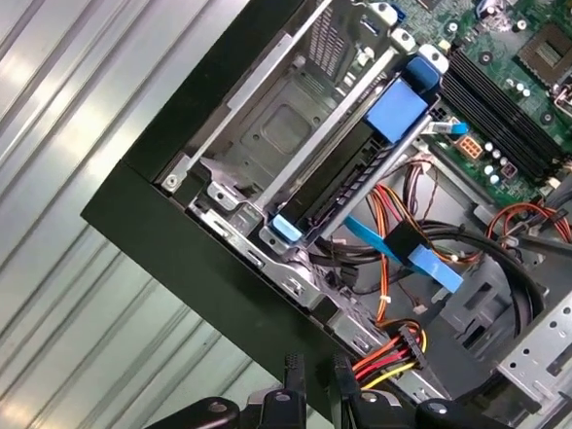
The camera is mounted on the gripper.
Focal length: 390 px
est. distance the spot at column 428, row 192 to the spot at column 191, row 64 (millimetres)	251
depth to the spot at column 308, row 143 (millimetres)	205
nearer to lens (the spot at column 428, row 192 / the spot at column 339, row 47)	spot at column 339, row 47
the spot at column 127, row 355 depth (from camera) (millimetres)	390
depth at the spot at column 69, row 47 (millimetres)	360
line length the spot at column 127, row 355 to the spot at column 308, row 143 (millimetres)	312
